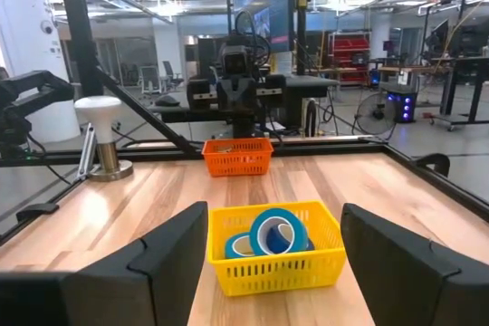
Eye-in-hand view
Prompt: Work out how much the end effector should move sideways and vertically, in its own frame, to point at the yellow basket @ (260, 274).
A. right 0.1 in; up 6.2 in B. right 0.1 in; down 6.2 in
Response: B

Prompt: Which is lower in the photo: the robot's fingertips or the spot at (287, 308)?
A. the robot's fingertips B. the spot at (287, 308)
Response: B

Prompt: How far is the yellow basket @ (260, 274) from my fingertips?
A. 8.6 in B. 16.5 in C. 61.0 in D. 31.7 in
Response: A

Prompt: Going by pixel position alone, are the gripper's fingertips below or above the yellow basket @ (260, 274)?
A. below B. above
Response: B

